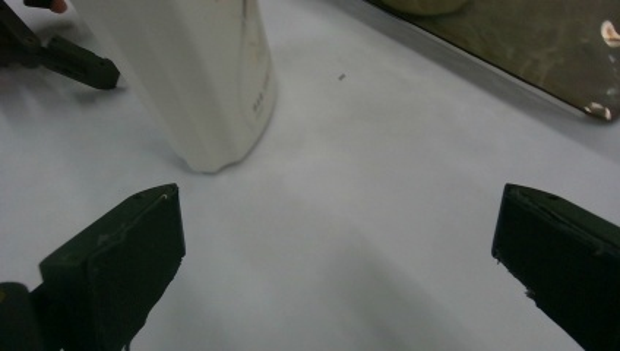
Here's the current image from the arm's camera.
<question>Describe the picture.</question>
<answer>A dark gripper is held over a white surface, with a pale container at the upper left and part of a shiny brownish object at the upper right.</answer>
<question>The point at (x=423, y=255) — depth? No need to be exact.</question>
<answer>15cm</answer>
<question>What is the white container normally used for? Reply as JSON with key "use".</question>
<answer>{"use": "holding or storing things"}</answer>
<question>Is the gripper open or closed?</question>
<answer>The gripper is open.</answer>
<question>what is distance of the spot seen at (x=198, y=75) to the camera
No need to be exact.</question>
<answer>13cm</answer>
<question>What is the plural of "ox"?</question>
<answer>The plural of "ox" is "oxen".</answer>
